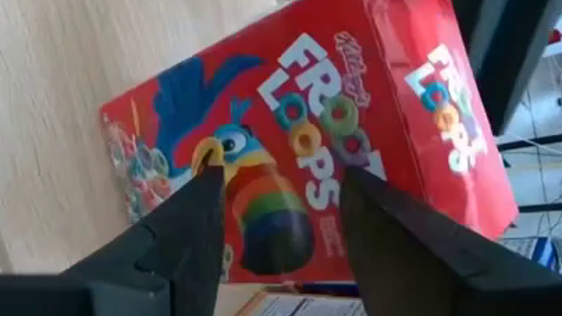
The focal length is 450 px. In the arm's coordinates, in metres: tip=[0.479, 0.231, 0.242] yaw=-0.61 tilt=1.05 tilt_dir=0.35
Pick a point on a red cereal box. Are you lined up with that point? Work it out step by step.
Red cereal box: at (320, 137)
Going straight down, the gripper lands at: (259, 194)
Offset right in the image ≈ 0.002 m
Offset up in the image ≈ 0.011 m
Image right, in the arm's axes = (cos(yaw), sin(yaw)) = (cos(-0.61), sin(-0.61)) = (0.820, -0.573)
Image up, in the arm's axes = (-sin(yaw), cos(yaw)) = (0.573, 0.820)
Move = offset right * image right + offset up * image up = 0.002 * (0.820, -0.573) + 0.011 * (0.573, 0.820) = (0.008, 0.008) m
Target = tip + move = (0.479, 0.231) + (0.008, 0.008) = (0.487, 0.239) m
Length of the move = sqrt(0.008^2 + 0.008^2) = 0.011 m
Lined up (within 0.02 m)? 0.011 < 0.02, so yes
